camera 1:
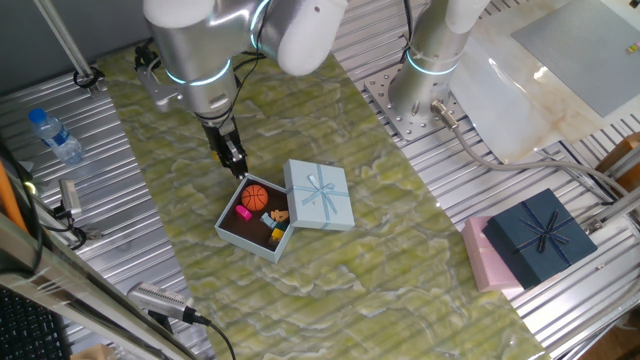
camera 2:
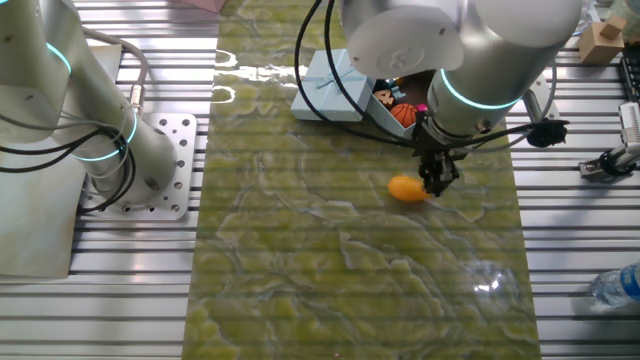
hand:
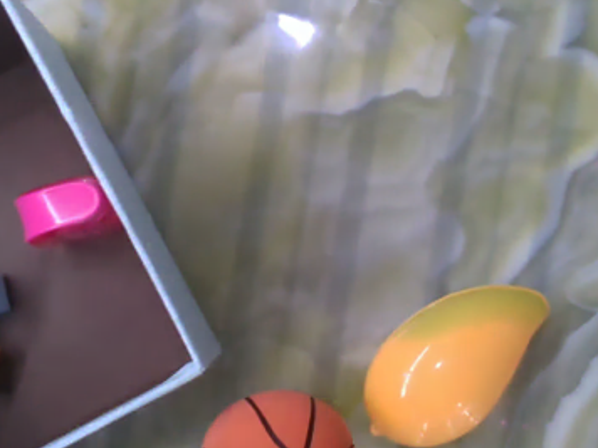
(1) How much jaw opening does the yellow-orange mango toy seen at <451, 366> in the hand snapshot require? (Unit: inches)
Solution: 1.8 inches
